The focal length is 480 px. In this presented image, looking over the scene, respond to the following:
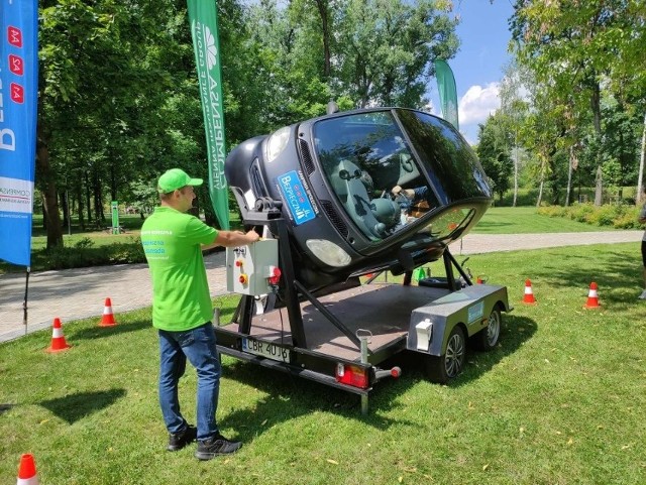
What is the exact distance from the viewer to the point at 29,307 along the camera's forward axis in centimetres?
866

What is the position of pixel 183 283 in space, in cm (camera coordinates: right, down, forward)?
(-99, 29, 343)

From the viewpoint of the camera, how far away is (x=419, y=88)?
35.3 meters

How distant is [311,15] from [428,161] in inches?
1080

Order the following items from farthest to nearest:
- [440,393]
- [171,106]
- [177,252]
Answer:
[171,106]
[440,393]
[177,252]

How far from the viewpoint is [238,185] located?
4875 mm

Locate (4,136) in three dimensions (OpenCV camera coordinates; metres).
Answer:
(-3.14, -1.04, 4.75)

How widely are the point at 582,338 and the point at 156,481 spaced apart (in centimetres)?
518

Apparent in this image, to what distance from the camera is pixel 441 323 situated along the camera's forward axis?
4.49 m

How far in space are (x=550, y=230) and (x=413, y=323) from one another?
67.3 feet

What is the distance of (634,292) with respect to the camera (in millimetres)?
8438

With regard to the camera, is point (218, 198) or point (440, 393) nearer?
point (440, 393)

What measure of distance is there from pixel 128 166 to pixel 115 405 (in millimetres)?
13768

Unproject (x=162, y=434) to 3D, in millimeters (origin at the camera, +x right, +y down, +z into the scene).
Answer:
(-1295, 1543, 3877)

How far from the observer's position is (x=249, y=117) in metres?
22.1

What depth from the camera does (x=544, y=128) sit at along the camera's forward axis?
1022 centimetres

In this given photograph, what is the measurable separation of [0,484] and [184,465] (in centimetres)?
121

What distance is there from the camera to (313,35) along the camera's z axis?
29734 mm

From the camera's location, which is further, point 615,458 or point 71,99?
point 71,99

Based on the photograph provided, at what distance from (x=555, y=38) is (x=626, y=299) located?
17.3 feet

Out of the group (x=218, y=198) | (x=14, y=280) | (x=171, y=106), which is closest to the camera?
(x=218, y=198)

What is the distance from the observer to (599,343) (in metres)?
5.82

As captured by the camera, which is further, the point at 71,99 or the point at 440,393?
the point at 71,99
